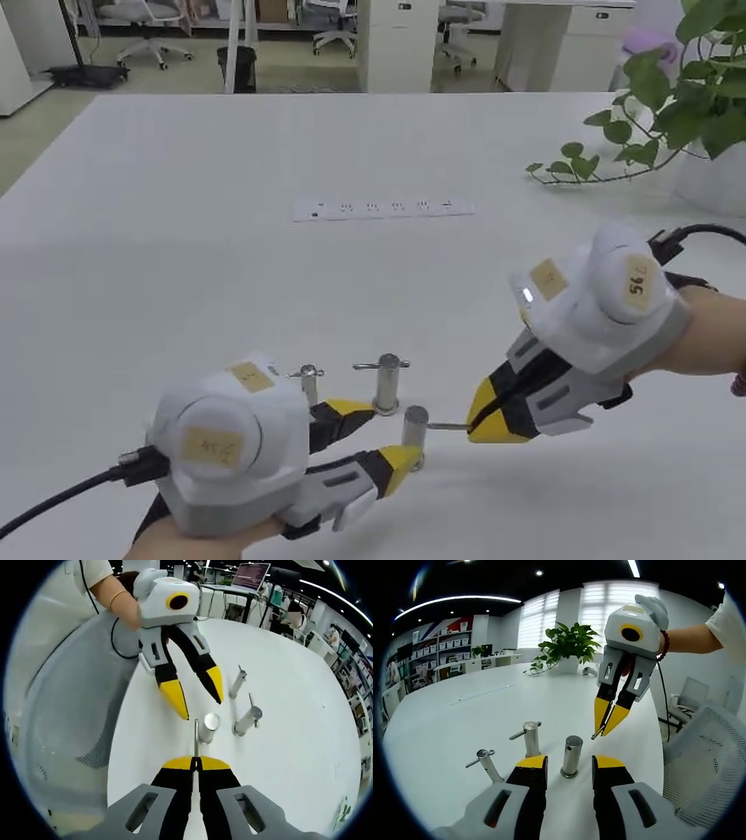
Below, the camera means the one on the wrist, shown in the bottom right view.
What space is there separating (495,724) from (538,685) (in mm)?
307

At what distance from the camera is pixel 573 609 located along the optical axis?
2220 millimetres

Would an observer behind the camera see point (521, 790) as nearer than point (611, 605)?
Yes

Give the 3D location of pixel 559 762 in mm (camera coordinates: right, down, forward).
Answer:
(-13, 94, 176)

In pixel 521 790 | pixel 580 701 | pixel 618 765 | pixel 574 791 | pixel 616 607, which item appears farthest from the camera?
pixel 616 607

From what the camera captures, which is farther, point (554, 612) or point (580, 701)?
point (554, 612)

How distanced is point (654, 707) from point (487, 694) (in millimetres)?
658

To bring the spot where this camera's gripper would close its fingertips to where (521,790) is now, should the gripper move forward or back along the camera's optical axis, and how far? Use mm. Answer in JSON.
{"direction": "back", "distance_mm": 62}

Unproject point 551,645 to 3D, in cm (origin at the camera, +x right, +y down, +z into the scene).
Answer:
(-9.9, -34.7, 69.0)

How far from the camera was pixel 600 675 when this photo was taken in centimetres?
16.7

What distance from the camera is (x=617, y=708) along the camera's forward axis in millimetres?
148

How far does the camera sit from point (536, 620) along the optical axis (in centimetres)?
301.8

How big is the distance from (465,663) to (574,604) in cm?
276.0

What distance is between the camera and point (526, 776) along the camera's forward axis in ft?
0.23

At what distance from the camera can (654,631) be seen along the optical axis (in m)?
0.10

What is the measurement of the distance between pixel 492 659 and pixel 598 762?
15.571ft

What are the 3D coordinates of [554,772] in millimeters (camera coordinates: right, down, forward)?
(-20, 102, 157)

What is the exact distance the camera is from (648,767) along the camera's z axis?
162 millimetres

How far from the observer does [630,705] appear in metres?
0.14

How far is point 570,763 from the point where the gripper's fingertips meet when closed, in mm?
31

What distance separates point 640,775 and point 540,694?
1.245 feet

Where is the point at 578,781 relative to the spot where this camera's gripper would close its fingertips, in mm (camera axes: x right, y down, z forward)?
(11, 51, 31)

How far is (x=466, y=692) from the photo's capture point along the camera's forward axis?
381mm

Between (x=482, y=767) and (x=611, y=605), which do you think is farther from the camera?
(x=611, y=605)

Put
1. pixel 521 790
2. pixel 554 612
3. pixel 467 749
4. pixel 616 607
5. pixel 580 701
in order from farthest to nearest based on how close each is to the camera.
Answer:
pixel 554 612 → pixel 616 607 → pixel 580 701 → pixel 467 749 → pixel 521 790

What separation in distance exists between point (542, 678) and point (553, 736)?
47.6 cm

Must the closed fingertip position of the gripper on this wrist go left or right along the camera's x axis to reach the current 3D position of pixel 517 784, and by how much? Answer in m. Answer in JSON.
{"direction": "left", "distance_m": 0.035}
